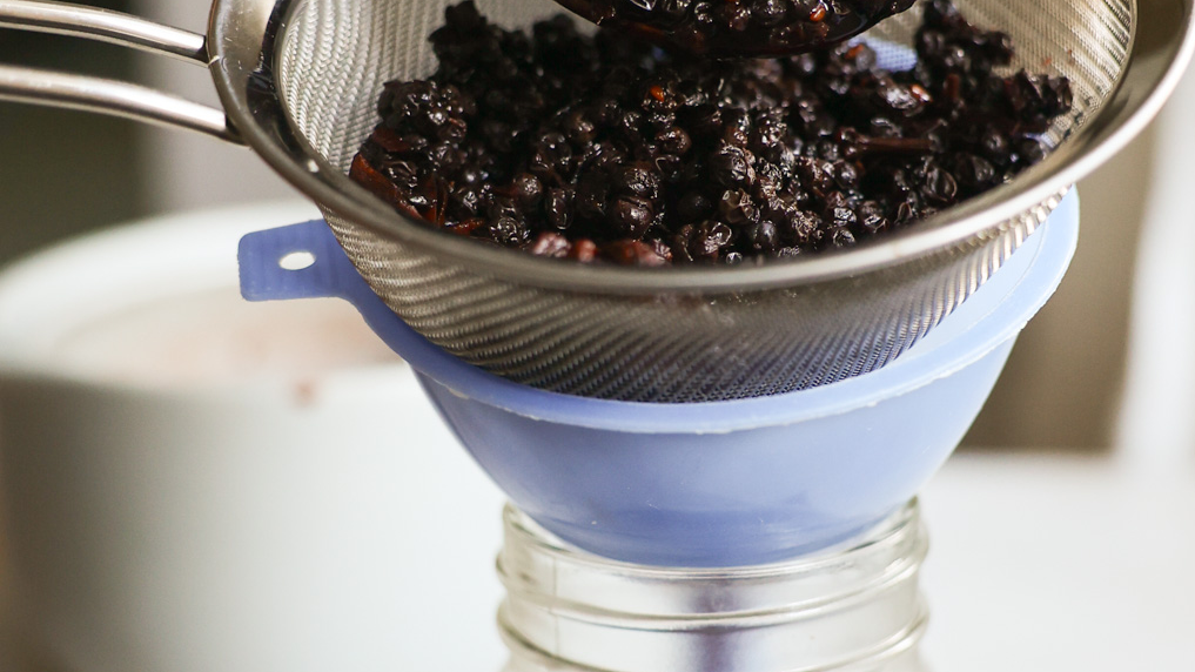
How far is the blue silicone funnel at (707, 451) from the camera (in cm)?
56.9
